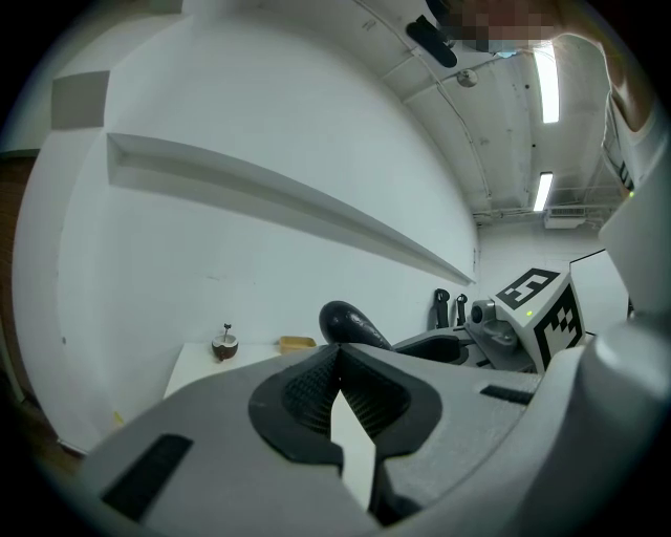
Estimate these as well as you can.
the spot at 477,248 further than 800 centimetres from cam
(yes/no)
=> No.
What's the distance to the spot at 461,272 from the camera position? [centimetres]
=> 223.5
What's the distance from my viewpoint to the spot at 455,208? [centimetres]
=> 204.8
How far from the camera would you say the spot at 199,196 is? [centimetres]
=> 51.5
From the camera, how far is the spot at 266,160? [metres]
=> 0.536
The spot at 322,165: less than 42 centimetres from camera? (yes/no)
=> No.
